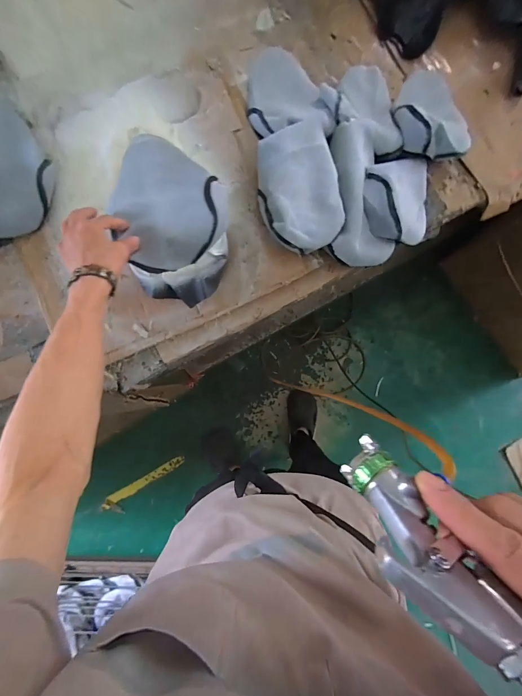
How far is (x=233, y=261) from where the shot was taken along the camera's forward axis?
70.6cm

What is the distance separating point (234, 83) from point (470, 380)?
4.647 ft

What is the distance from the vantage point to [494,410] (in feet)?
4.767

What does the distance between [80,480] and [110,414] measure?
1135mm

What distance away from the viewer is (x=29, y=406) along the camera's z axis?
1.003 feet

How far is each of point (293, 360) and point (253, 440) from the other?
0.385m

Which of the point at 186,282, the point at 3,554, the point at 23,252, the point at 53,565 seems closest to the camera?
the point at 3,554

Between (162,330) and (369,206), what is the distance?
520mm

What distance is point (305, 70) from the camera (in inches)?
32.28

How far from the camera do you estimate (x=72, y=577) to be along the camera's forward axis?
119.0 cm

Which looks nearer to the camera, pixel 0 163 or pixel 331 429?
pixel 0 163

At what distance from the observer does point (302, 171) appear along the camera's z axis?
66.3 centimetres

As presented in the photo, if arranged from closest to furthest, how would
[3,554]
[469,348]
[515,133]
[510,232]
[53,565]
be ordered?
[3,554] < [53,565] < [515,133] < [510,232] < [469,348]

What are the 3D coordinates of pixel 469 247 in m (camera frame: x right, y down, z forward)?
(0.833, -0.399, 1.309)

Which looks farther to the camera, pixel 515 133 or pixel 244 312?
pixel 515 133

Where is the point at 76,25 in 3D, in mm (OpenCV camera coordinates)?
(-389, -679, 691)

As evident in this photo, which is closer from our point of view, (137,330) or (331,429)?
(137,330)

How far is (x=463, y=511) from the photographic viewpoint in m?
0.172

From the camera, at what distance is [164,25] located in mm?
748

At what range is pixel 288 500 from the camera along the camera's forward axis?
1.508 ft

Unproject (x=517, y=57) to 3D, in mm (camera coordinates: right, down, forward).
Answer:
(679, -769, 868)

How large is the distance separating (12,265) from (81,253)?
400mm

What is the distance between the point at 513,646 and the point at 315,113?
2.794 ft
